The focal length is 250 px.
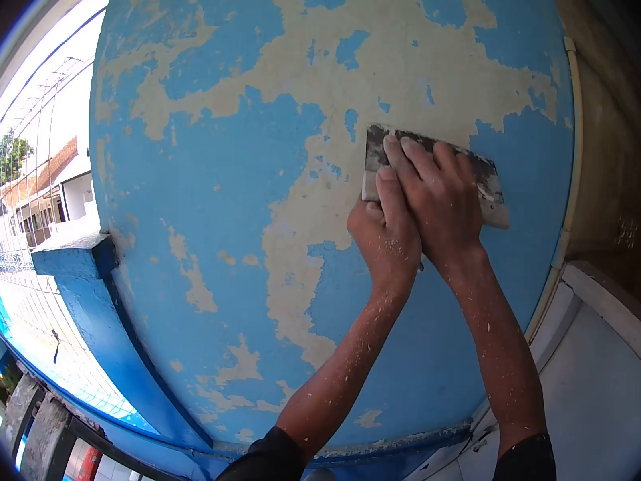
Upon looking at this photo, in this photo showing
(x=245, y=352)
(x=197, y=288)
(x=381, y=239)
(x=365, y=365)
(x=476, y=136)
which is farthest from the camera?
(x=245, y=352)

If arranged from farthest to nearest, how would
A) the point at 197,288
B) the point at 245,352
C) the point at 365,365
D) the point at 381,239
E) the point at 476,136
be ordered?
the point at 245,352 > the point at 197,288 > the point at 476,136 > the point at 365,365 > the point at 381,239

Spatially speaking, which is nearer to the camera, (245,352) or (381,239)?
(381,239)

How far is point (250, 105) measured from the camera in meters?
0.26

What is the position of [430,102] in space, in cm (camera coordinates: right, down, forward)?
(14.3, -18.4, 26.5)

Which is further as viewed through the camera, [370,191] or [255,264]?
[255,264]

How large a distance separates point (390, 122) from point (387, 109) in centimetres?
1.8

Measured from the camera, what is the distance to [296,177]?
300mm

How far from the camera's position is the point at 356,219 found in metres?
0.24

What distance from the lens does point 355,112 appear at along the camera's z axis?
10.67 inches

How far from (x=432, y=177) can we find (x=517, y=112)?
26.6 cm

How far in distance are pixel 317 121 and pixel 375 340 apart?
0.26 meters

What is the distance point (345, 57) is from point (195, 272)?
0.36 meters

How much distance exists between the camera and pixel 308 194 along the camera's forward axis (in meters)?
0.31

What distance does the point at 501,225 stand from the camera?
24.5 centimetres

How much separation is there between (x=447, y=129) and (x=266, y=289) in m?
0.34

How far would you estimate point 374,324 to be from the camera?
0.24 m

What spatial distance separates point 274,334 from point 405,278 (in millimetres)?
259

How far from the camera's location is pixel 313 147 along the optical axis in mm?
287

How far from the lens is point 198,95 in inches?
9.60

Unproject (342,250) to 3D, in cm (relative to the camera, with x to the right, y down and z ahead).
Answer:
(3.1, 1.4, 34.1)

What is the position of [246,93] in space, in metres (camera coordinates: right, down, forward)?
(-0.090, -0.179, 0.251)

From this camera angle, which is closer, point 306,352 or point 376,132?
point 376,132
